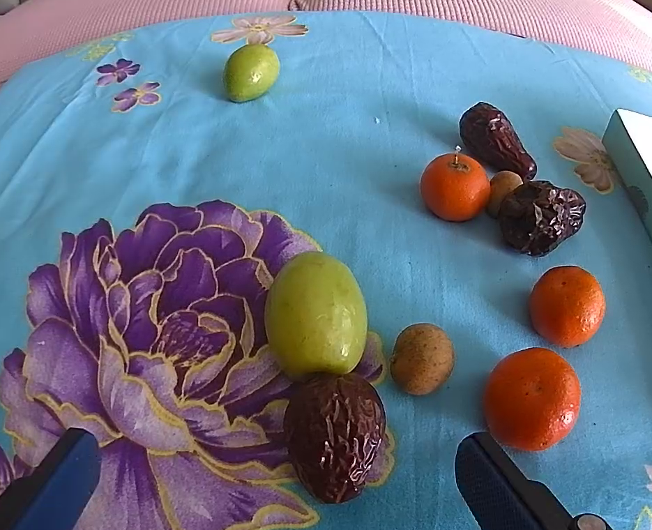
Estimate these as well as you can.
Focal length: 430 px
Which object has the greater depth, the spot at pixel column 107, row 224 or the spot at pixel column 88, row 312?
The spot at pixel column 107, row 224.
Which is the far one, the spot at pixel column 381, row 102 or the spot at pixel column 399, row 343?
The spot at pixel column 381, row 102.
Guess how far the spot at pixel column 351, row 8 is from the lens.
44.4 centimeters.
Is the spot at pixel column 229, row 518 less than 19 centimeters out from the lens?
Yep.
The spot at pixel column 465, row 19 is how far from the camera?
41.3 centimeters.
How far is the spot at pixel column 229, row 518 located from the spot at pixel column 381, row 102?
26.2 centimeters.
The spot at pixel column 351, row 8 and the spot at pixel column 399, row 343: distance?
44.0 centimeters.
